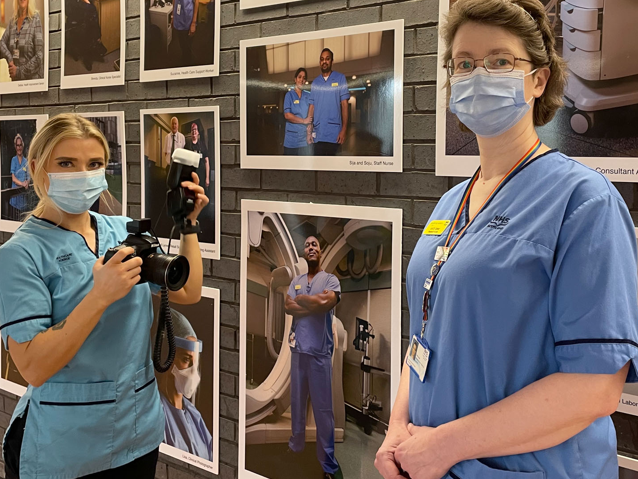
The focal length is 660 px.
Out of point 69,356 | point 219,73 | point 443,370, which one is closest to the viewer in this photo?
point 443,370

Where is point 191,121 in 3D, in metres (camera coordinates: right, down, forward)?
(-0.50, -0.46, 2.59)

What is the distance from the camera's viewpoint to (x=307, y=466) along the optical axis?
91.9 inches

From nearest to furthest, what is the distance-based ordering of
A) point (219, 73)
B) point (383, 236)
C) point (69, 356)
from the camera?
point (69, 356) < point (383, 236) < point (219, 73)

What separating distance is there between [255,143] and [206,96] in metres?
0.32

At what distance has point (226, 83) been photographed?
2482 mm

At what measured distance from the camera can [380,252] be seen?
2117 millimetres

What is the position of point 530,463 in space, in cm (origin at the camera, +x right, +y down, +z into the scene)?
(38, 40, 120)

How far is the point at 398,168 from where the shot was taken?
2.05 meters

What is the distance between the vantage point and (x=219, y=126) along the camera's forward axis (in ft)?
8.23

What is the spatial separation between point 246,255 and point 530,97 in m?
1.38

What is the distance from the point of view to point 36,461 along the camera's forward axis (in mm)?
1725

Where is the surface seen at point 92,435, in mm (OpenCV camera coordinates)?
(-614, 530, 1790)

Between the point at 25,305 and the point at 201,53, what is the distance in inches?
49.3

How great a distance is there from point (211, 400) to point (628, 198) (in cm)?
172

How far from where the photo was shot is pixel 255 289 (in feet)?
8.06

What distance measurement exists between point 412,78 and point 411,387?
1.00 metres

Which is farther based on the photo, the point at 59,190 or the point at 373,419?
the point at 373,419

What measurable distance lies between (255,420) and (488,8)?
1735mm

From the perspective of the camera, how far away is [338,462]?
225cm

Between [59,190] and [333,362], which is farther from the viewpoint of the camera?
[333,362]

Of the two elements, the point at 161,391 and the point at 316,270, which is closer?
the point at 316,270

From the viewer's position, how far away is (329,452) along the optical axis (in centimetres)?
227
